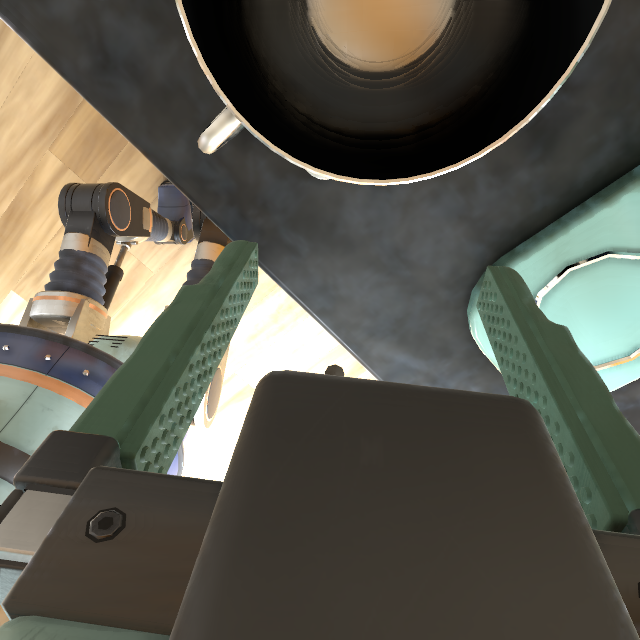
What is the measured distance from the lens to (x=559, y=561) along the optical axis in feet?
0.111

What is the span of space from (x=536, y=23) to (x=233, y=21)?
18.3 centimetres

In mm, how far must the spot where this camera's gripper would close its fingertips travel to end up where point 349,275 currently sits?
306

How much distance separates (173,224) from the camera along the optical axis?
1.301m

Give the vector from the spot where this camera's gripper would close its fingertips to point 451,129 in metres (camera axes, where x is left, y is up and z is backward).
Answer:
(-0.067, 0.106, -0.127)

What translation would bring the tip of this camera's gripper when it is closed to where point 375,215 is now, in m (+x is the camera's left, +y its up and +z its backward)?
(-0.035, 0.083, -0.269)

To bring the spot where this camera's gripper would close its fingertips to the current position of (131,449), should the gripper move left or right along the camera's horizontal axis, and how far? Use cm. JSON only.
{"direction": "left", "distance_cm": 5.1}

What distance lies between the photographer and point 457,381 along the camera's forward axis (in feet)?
1.742

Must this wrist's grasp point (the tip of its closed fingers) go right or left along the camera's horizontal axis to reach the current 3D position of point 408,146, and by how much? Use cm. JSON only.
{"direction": "right", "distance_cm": 4.1}

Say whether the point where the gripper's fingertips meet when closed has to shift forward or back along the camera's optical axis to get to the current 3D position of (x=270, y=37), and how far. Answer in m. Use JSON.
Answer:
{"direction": "forward", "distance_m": 0.156}

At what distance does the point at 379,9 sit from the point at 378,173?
6.14 inches

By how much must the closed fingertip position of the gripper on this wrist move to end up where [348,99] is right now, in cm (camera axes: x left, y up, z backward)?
(-0.4, 15.1, -18.0)

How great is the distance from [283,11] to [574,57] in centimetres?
20.4

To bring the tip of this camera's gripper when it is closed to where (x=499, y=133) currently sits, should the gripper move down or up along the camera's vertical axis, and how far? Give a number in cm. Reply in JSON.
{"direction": "up", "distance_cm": 8.3}

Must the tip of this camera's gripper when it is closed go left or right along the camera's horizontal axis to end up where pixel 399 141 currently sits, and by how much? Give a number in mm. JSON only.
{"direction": "right", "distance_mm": 37}

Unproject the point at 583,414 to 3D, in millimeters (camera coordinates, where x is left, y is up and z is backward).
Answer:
(-55, -20, -95)

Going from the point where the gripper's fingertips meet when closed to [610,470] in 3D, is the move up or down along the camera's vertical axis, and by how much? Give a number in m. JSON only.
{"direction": "down", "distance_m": 0.044}

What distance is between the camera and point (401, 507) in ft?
0.121

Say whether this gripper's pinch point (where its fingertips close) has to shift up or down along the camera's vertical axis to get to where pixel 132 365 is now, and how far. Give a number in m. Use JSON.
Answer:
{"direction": "down", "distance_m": 0.027}

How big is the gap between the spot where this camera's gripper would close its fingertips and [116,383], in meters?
0.098
